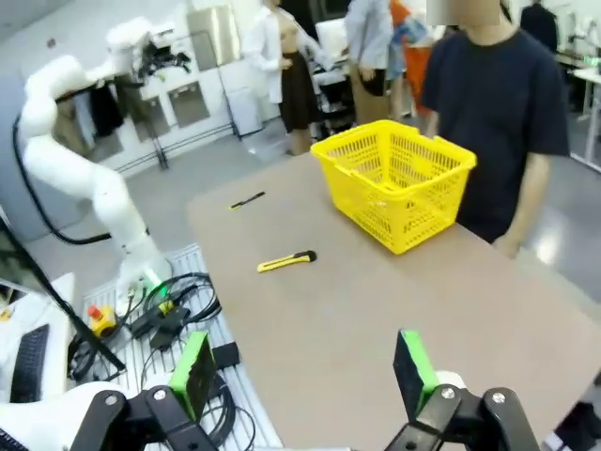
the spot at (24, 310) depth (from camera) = 98cm
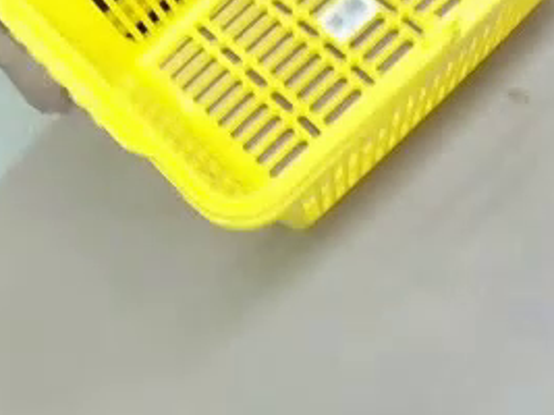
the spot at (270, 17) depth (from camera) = 56cm
